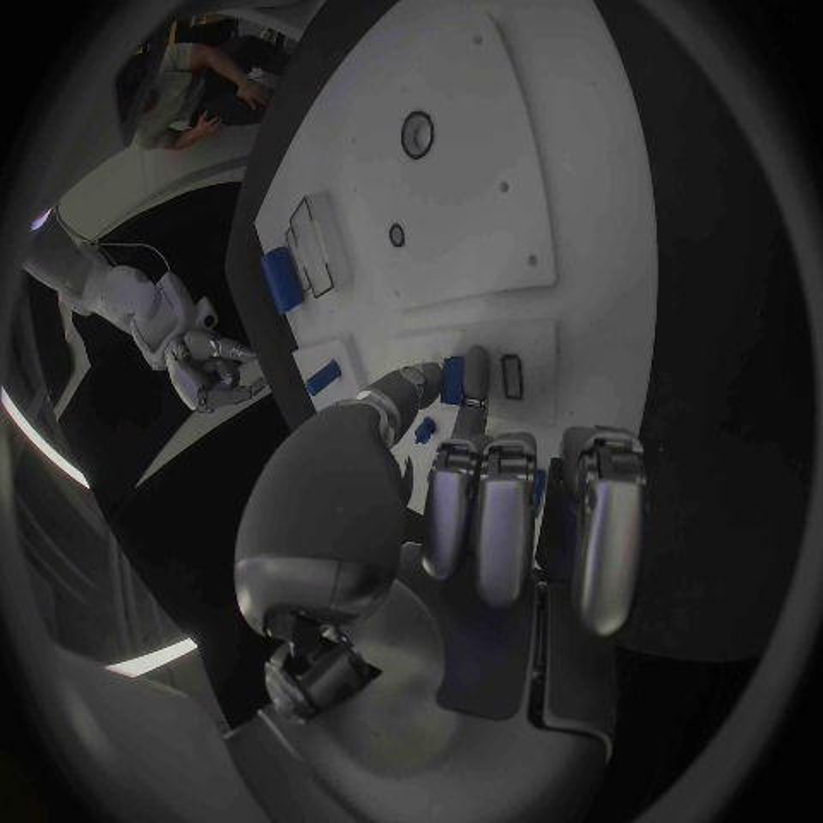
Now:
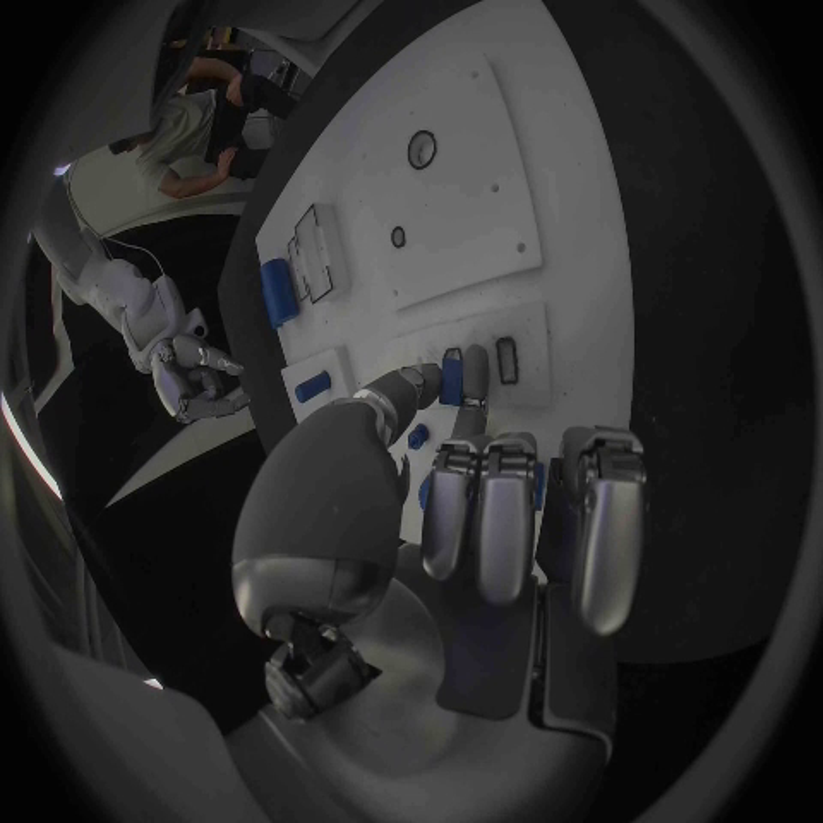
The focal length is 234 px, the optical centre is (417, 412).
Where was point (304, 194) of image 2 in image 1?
[296, 180]
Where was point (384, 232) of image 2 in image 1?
[382, 229]
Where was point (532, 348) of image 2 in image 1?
[539, 368]
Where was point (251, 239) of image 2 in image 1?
[250, 223]
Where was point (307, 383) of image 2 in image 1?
[317, 375]
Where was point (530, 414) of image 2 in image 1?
[535, 425]
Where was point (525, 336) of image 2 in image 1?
[532, 355]
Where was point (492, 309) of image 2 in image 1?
[499, 319]
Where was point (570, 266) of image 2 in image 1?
[587, 283]
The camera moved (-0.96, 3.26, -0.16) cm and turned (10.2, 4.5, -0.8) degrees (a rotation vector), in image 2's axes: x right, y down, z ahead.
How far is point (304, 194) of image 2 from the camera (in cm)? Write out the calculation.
Same point in image 1: (296, 180)
Lens distortion: too large to triangulate
Depth ≈ 18.5 cm
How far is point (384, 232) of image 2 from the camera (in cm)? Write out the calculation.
Same point in image 1: (382, 229)
Lens distortion: too large to triangulate
Depth ≈ 14.9 cm
